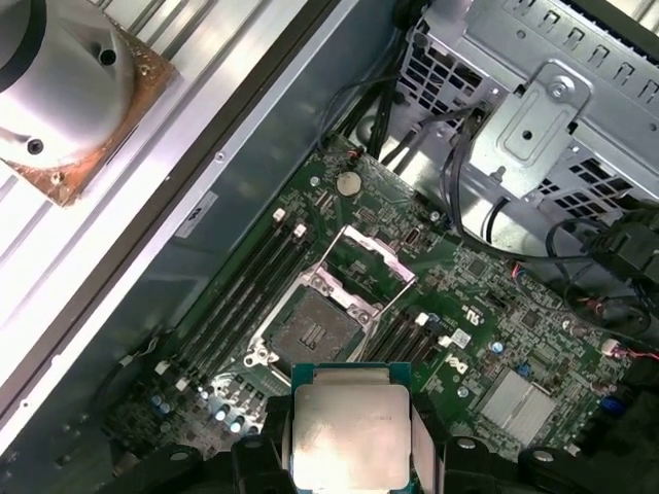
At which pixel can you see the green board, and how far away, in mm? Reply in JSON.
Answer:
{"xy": [485, 310], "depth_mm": 325}

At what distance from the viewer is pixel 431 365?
11.59 inches

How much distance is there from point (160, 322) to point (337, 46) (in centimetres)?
22.2

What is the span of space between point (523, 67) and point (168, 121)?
0.284m

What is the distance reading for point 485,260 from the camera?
32.8 cm

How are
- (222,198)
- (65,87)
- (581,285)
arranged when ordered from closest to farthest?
(222,198) < (65,87) < (581,285)

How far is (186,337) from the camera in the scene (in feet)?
1.057

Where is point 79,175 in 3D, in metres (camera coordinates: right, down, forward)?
(-0.212, -0.065, 0.347)

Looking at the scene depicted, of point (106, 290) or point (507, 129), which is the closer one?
point (106, 290)

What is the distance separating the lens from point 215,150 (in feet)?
0.599

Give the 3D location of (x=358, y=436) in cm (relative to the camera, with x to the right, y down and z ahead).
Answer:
(1.1, 6.7, 14.7)

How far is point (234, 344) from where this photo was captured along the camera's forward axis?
321mm

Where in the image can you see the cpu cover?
[378,252]

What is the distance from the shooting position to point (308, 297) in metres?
0.324

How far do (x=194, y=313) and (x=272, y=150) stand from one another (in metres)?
0.152

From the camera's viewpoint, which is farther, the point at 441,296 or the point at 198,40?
the point at 198,40

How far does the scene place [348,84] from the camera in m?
0.301

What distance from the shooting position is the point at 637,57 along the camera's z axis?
0.830 feet

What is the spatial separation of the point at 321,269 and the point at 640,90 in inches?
9.38
